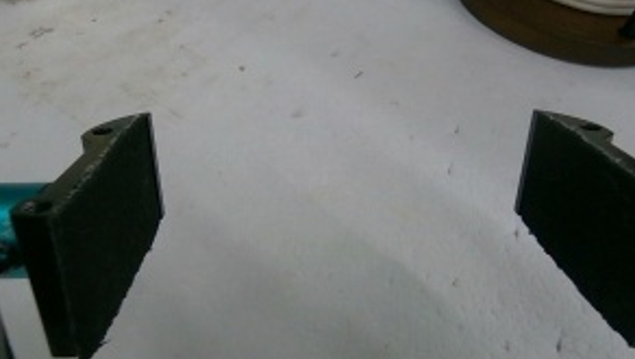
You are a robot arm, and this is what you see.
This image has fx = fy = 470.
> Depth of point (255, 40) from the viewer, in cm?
18.7 cm
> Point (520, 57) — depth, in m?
0.195 m
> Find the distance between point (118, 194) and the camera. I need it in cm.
8.2 cm
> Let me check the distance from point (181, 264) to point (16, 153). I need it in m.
0.067 m
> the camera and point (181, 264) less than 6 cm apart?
no
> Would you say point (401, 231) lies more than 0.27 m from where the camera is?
no
